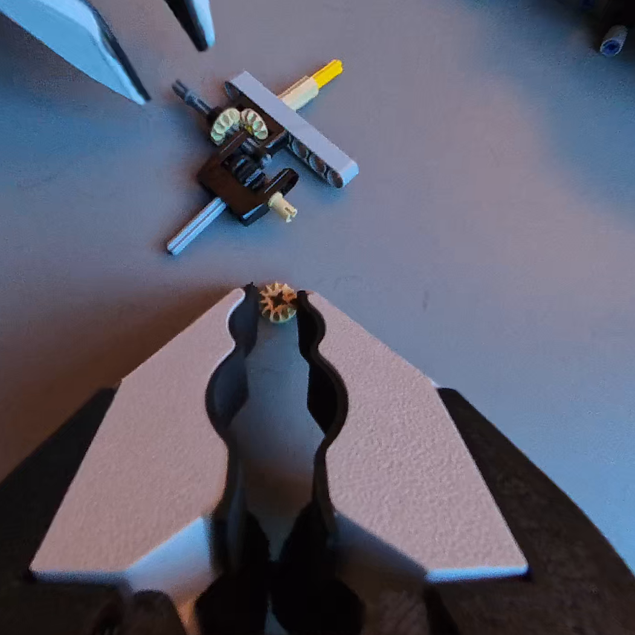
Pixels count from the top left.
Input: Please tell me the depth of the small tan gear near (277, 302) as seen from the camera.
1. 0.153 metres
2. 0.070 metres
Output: 1
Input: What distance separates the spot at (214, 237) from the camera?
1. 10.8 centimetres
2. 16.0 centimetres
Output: 2
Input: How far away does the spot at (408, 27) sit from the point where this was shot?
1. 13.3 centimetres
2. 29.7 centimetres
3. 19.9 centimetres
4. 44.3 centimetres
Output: 3
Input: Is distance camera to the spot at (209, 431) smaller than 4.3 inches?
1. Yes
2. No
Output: 1
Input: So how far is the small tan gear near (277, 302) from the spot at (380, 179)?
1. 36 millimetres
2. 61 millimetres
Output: 2
